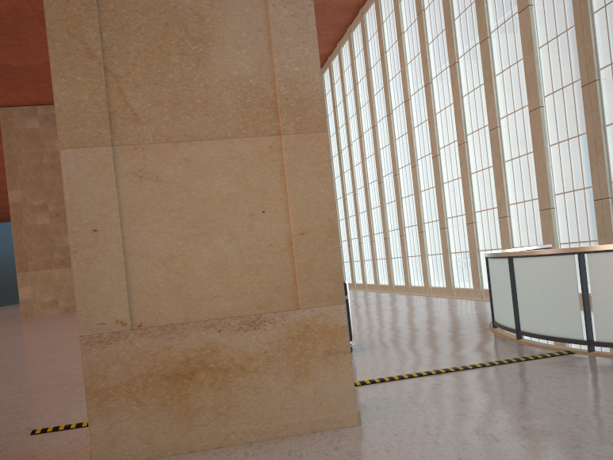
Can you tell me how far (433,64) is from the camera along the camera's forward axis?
110ft

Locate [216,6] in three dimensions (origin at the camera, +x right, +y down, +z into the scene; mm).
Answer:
(-1035, -2591, 8334)

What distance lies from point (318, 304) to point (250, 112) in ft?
7.87

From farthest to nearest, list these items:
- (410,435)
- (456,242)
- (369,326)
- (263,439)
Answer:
1. (456,242)
2. (369,326)
3. (263,439)
4. (410,435)

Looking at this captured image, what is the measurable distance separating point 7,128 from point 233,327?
5737 centimetres

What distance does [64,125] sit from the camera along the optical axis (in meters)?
7.93

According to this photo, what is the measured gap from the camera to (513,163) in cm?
2635

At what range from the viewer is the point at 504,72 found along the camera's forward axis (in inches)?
1040

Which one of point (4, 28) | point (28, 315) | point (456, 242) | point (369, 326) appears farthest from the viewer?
point (28, 315)

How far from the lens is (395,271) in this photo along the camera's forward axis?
42.6 m

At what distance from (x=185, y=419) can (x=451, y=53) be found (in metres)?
26.1

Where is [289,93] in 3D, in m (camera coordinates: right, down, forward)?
(-0.19, -1.61, 8.39)

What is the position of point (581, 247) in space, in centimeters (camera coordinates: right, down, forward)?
(449, 29, 1123)

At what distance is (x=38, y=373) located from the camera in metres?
17.3

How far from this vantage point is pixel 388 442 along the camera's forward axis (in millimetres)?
7310

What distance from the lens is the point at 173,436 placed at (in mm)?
7905

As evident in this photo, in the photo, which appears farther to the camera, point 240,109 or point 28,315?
point 28,315

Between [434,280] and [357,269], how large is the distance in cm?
1639

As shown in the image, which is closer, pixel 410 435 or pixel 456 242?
pixel 410 435

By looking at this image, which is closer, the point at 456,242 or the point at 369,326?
the point at 369,326

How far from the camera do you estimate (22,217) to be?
5919 centimetres

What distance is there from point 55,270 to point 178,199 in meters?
54.9

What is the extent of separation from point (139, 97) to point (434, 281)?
96.7 ft
